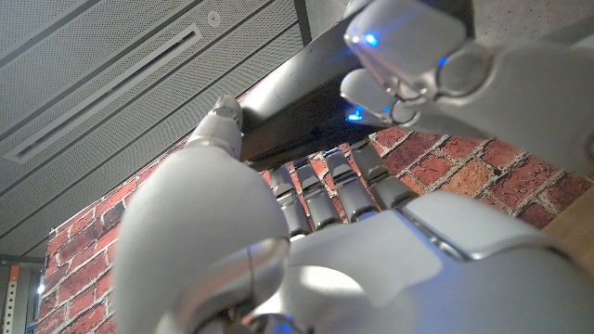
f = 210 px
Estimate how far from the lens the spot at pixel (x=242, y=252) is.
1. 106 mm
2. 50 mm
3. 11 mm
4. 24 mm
2
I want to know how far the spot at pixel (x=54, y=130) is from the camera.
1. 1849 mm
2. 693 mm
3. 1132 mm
3
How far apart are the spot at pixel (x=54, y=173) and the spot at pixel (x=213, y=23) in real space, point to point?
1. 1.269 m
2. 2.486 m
1
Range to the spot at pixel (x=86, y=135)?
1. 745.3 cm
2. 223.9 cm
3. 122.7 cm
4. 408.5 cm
3
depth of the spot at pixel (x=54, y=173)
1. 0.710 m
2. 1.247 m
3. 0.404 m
2
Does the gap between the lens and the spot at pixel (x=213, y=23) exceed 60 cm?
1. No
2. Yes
2
